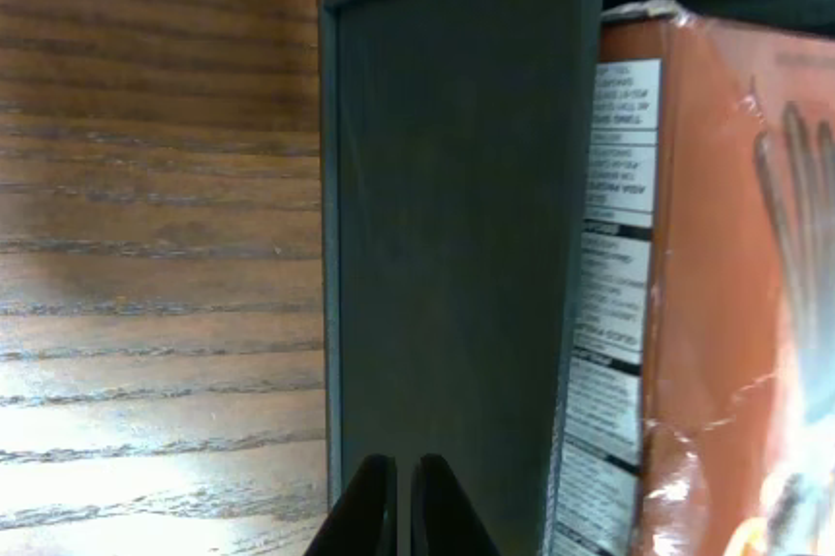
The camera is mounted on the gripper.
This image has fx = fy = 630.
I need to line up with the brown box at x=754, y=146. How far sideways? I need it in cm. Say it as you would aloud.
Right four centimetres
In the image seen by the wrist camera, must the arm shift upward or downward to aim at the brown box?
Up
